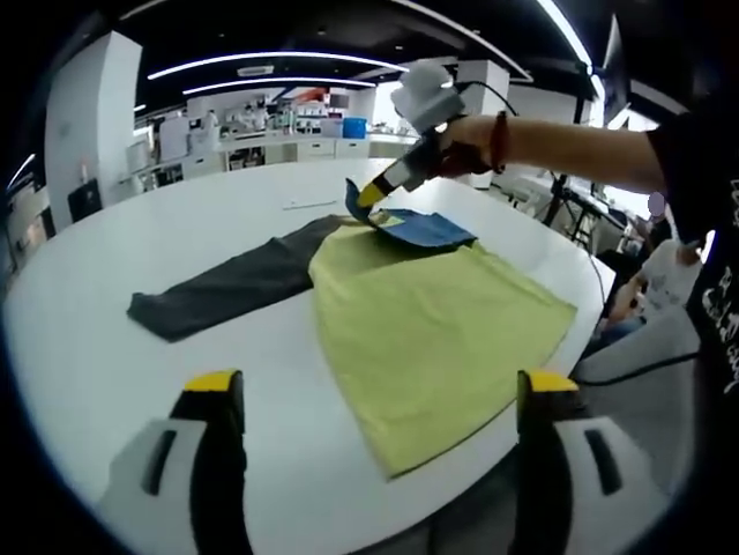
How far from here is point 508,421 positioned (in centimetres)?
17.2

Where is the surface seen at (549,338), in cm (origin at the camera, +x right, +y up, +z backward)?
(22.9, -8.7, -26.2)

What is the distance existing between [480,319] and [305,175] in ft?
2.50

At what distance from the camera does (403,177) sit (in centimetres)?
26.1

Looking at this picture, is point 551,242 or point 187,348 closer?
point 187,348

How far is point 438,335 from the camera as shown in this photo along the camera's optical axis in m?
0.26

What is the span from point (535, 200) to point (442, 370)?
2.52 m

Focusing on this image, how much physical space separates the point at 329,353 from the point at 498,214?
2.117 ft

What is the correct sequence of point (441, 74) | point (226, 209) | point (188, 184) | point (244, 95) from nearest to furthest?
1. point (441, 74)
2. point (226, 209)
3. point (188, 184)
4. point (244, 95)

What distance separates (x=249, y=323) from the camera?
242 mm

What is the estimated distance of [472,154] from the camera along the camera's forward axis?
23.7 centimetres

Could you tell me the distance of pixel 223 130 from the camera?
4.15 meters

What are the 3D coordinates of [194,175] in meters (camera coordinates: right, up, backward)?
(-1.717, 0.912, -1.652)

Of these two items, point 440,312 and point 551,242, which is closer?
point 440,312

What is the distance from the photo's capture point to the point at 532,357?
23.5cm

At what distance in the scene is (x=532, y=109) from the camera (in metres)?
3.21

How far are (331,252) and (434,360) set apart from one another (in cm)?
22.2
